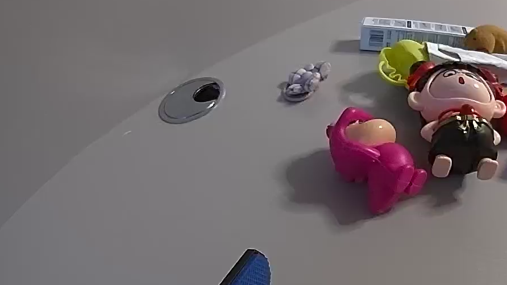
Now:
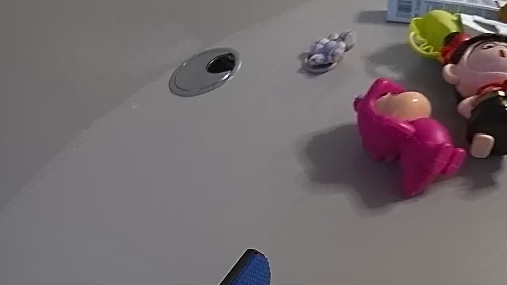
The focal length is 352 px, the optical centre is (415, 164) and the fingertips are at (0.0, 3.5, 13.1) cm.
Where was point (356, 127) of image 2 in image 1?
[329, 152]
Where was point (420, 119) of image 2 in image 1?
[385, 144]
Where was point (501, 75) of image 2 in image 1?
[459, 101]
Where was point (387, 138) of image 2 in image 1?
[356, 162]
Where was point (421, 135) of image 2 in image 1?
[385, 158]
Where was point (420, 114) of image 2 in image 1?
[386, 139]
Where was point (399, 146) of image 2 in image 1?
[366, 169]
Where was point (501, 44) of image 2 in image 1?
[461, 71]
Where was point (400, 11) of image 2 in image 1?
[373, 40]
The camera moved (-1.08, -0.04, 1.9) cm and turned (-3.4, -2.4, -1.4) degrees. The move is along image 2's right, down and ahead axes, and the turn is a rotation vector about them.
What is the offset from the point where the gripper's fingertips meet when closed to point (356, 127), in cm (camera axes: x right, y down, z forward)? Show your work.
Same point in image 1: (329, 152)
Lens distortion: too large to triangulate
Depth ≈ 21.7 cm
Right of the camera = (x - centre x) × depth / focal length = (356 - 415) × 21.7 / 352 = -3.6 cm
Down from the camera = (y - centre y) × depth / focal length = (127 - 164) × 21.7 / 352 = -2.3 cm
From the fingertips = (right, down, depth) - fingertips = (-3.6, -2.3, 21.7) - (0.0, 3.5, 13.1) = (-3.6, -5.8, 8.6) cm
Would closing now pinch that exact spot? no
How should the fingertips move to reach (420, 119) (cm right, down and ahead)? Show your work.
Same point in image 1: (385, 144)
Lens distortion: small
Corrected for the turn = (385, 144) rotated by (3.4, 2.4, 1.4) degrees = (400, 122)
Disparity in x = 400 - 420 = -20 px
Pixels from centre = 400 - 415 = -15 px
Depth = (focal length × move right - pixels from centre × move ahead) / disparity = (352 × (-1.08) - (-15) × 1.9) / (-20) = (-380.16 - (-28.5)) / (-20) = -351.66 / (-20) = 17.6 cm
Right of the camera = (x - centre x) × depth / focal length = (420 - 415) × 17.6 / 352 = 0.2 cm
Down from the camera = (y - centre y) × depth / focal length = (119 - 164) × 17.6 / 352 = -2.3 cm
From the fingertips = (right, down, depth) - fingertips = (0.2, -2.3, 17.6) - (0.0, 3.5, 13.1) = (0.2, -5.8, 4.5) cm
Would closing now pinch that exact spot? no
